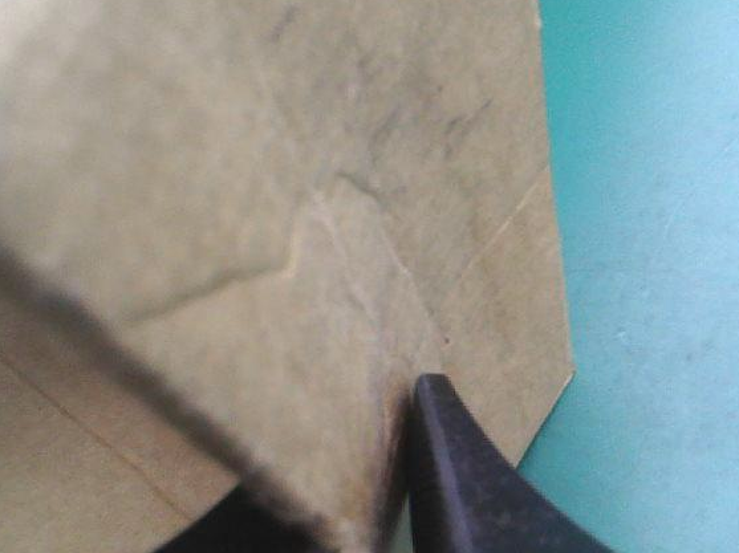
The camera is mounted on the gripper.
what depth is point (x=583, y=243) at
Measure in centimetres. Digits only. 22
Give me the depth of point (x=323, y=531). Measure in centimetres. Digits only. 7
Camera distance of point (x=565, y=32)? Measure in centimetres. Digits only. 27
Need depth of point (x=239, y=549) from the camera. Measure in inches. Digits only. 3
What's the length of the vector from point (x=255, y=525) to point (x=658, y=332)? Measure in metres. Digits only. 0.16
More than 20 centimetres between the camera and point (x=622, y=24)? yes
